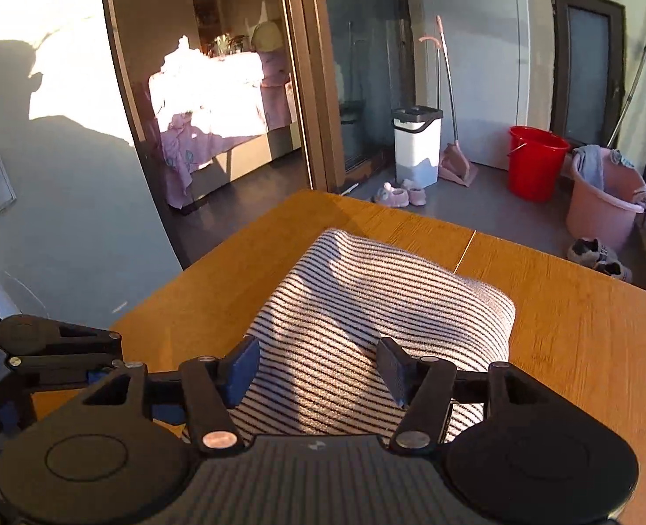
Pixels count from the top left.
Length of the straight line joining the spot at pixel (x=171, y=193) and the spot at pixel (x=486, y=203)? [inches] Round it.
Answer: roughly 62 in
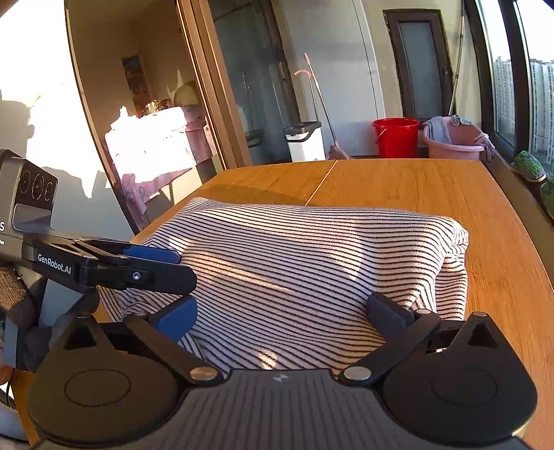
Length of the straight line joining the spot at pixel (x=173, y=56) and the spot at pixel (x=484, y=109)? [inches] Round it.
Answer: roughly 151 in
